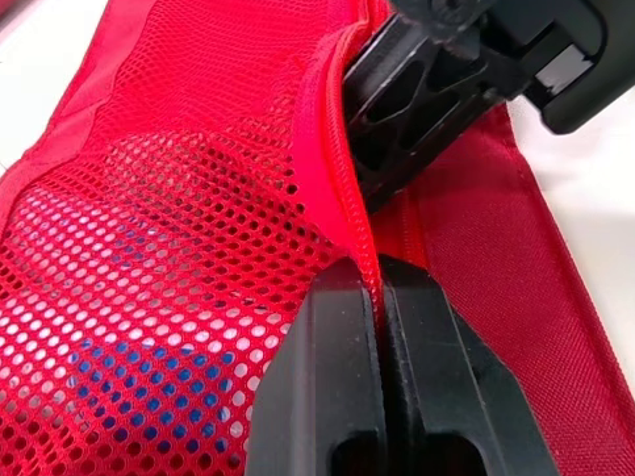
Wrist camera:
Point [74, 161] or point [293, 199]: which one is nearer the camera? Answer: point [293, 199]
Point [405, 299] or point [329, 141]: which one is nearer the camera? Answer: point [405, 299]
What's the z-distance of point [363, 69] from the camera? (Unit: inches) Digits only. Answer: 4.5
